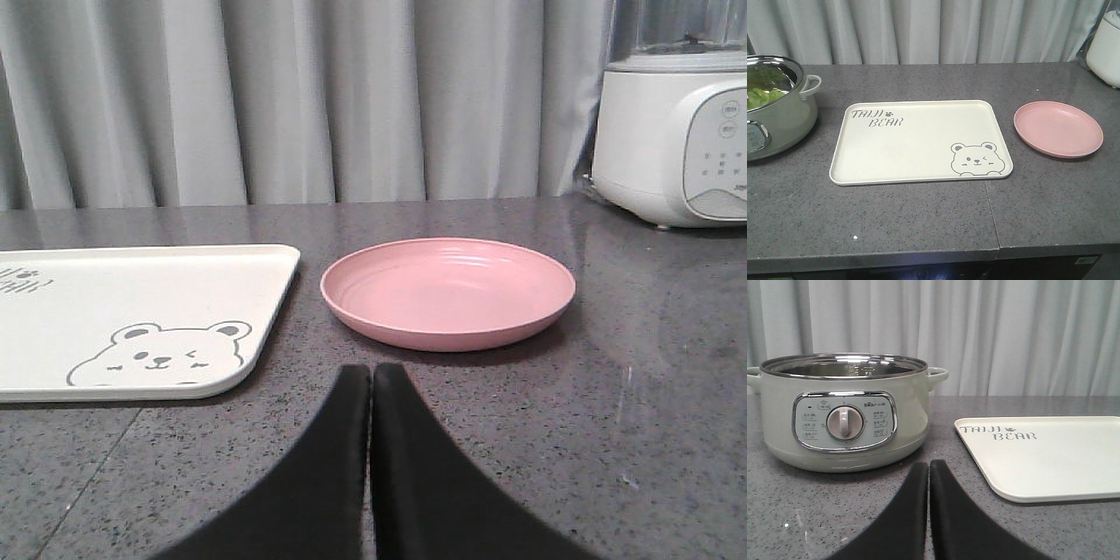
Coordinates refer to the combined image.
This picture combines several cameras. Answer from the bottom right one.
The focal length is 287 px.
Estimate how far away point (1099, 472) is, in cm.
40.2
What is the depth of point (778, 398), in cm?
34.7
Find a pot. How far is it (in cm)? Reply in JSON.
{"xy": [846, 417], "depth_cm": 32.6}
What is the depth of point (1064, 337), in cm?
79.4
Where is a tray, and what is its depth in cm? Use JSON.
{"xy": [1050, 455], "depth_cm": 44.8}
